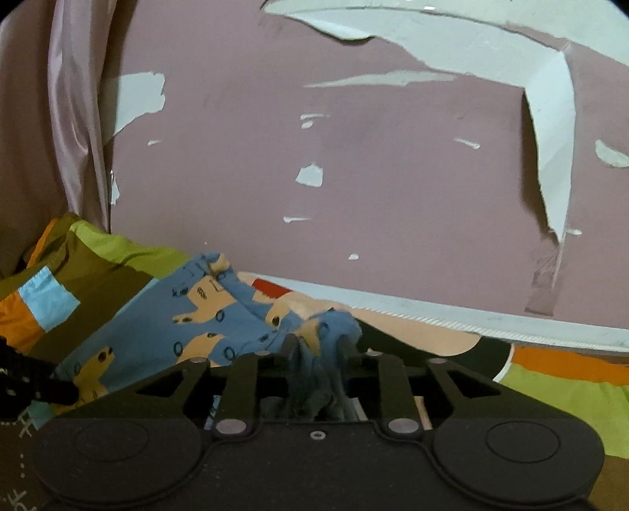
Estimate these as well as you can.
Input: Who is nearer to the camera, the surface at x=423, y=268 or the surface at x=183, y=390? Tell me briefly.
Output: the surface at x=183, y=390
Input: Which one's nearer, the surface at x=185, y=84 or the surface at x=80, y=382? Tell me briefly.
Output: Closer: the surface at x=80, y=382
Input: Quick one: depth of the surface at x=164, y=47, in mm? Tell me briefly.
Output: 251 millimetres from the camera.
